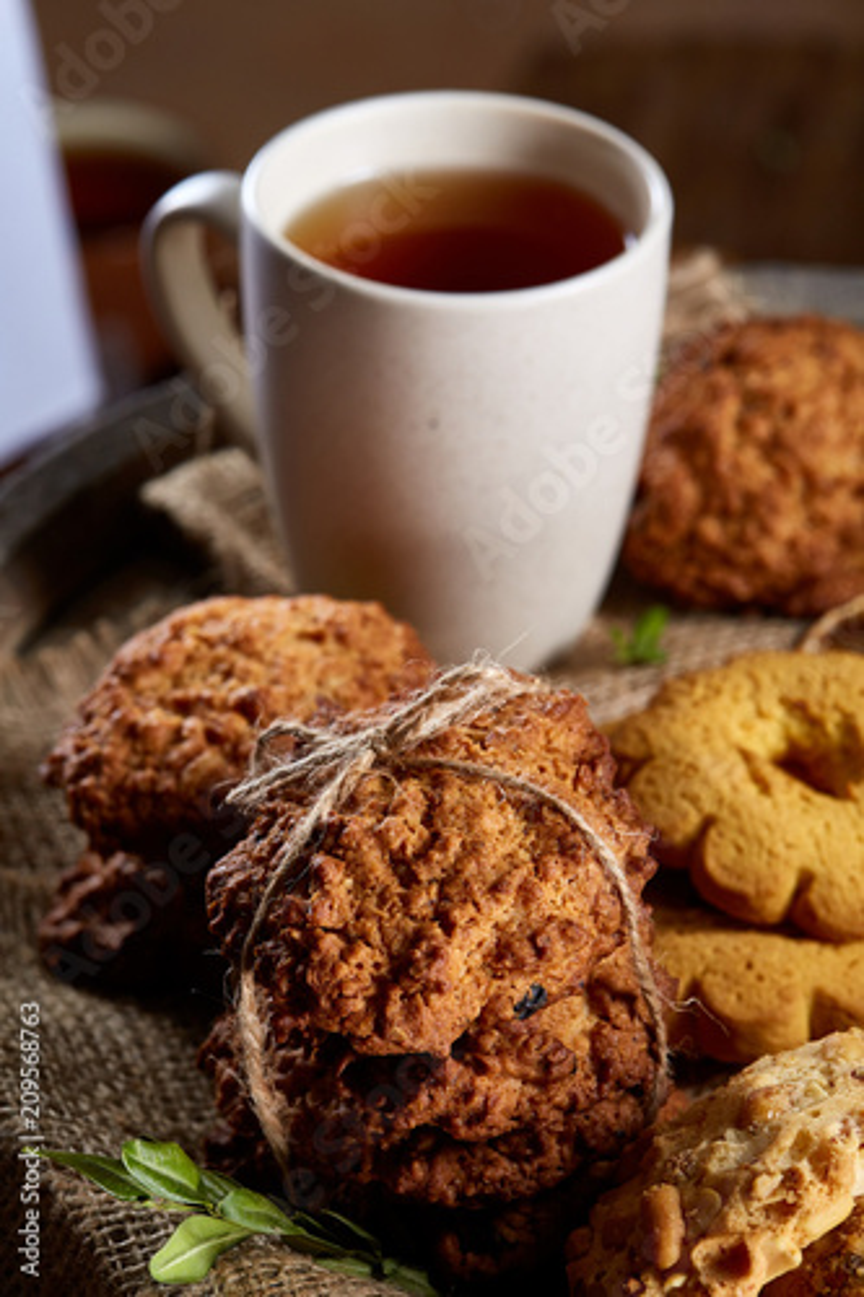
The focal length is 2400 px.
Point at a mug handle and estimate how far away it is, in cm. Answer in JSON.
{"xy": [198, 291], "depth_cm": 49.9}
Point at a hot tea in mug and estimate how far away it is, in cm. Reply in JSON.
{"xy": [460, 232], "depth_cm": 47.6}
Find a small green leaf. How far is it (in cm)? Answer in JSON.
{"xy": [99, 1173], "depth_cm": 36.7}
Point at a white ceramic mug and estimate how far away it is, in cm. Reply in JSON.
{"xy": [432, 377], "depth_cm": 43.4}
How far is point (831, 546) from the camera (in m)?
0.49
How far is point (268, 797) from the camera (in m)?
0.38
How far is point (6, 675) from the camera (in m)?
0.50
